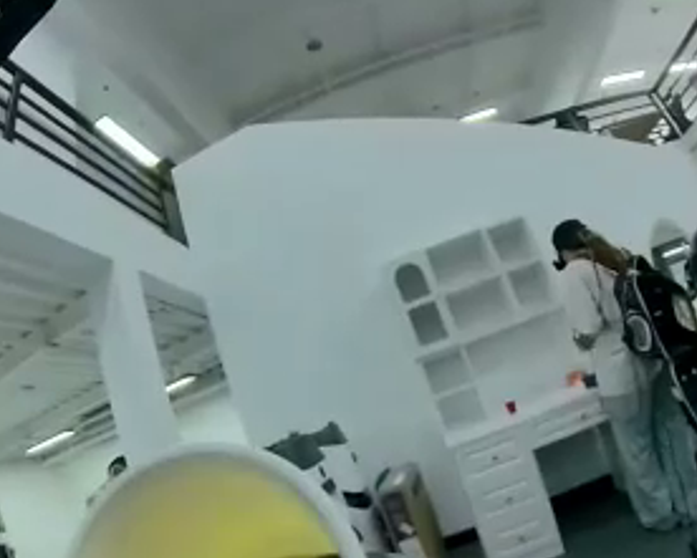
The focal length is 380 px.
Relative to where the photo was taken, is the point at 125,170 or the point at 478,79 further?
the point at 478,79

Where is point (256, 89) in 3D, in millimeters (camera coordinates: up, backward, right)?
(2915, -5659, -1377)

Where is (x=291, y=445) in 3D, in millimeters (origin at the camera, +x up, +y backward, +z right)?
(-581, -1240, -205)

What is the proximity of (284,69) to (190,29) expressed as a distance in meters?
1.516

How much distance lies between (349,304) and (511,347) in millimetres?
1065

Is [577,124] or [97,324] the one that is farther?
[577,124]

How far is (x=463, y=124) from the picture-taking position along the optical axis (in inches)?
109.71

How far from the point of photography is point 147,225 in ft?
8.193

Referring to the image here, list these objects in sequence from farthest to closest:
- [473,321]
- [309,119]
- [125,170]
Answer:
[309,119]
[125,170]
[473,321]

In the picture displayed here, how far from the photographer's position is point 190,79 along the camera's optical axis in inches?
198.43

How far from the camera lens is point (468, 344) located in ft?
7.040

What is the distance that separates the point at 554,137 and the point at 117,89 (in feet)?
17.347

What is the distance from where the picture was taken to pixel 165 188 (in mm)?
3289

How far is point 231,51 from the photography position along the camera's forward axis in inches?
194.14

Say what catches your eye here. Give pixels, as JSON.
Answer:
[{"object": "yellow cup", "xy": [200, 541]}]

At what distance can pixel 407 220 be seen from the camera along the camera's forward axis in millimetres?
2614

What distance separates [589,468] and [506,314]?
1154 millimetres

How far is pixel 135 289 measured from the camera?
2032 mm
